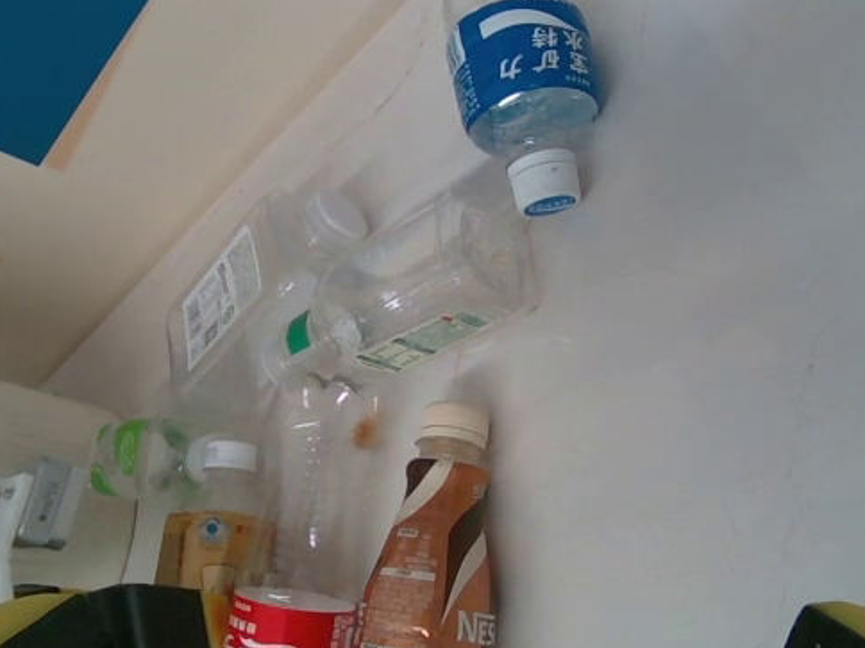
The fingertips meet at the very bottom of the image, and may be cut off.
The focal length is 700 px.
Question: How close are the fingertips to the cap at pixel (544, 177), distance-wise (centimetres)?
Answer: 25.6

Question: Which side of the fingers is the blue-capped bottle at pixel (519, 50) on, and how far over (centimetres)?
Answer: right: 3.4

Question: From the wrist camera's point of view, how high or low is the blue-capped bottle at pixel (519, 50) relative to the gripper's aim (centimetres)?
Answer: up: 6.4

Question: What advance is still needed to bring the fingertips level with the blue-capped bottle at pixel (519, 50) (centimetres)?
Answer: 26.5

